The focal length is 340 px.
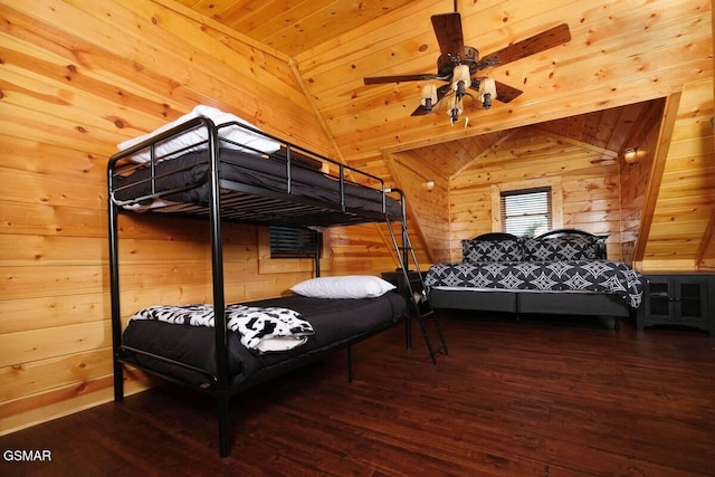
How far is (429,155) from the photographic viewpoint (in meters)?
4.50

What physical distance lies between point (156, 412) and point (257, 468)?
78 centimetres

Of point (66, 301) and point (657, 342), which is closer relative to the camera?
point (66, 301)

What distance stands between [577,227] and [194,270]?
4.87 meters

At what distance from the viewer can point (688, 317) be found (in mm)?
3041

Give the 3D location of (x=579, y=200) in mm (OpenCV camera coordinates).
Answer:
(3088, -529, 4781)

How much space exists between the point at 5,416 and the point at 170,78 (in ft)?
6.36

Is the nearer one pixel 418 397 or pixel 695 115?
pixel 418 397

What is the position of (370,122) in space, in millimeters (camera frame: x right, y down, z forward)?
(125, -1135, 3354)

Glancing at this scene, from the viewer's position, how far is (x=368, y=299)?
91.3 inches

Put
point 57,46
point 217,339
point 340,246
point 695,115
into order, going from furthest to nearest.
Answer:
1. point 340,246
2. point 695,115
3. point 57,46
4. point 217,339

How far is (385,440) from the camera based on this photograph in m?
1.37

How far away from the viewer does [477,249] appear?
482cm

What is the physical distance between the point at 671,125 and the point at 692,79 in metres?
0.37

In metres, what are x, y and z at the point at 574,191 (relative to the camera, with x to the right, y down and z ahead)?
(3.04, -0.66, 4.81)

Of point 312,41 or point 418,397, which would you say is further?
point 312,41

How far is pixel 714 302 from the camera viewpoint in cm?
294

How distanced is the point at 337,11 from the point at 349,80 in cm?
63

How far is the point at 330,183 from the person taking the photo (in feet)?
6.00

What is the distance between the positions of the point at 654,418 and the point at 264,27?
3.28m

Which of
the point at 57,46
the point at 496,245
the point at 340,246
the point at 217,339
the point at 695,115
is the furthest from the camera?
the point at 496,245

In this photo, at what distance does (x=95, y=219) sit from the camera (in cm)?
182

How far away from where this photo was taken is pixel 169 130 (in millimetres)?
1501
